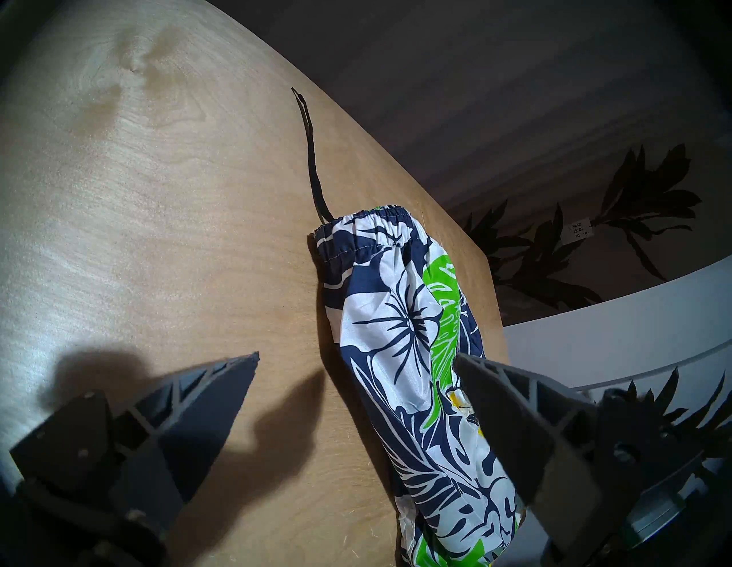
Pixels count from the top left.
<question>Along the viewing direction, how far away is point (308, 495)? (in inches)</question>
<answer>Looks like 6.4 in.</answer>
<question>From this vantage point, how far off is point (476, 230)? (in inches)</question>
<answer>Its depth is about 48.6 in.</answer>
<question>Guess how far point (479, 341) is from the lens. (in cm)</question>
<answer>About 36.8 cm from the camera.</answer>
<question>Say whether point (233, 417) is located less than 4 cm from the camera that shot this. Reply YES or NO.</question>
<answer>NO.</answer>
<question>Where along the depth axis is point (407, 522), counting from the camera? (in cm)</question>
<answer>About 20.7 cm.</answer>
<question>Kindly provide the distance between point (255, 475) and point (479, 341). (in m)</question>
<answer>Looks like 0.315 m.</answer>
